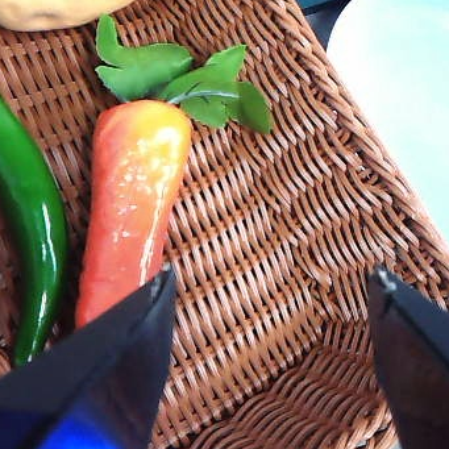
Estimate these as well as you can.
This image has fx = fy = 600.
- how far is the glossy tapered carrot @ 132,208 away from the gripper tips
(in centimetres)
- That's about 11.3 cm.
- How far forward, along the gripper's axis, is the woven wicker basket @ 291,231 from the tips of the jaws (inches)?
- Roughly 5.5 in ahead of the tips.
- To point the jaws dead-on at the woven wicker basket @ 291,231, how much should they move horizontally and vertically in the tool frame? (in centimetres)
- In the end effector's frame, pointing the fingers straight at the woven wicker basket @ 291,231 calls for a shift of 0.9 cm to the right and 5.6 cm down.
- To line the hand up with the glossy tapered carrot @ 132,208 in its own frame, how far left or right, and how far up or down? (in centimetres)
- Shift 5.4 cm to the left and 2.5 cm down.
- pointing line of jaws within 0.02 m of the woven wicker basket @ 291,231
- no
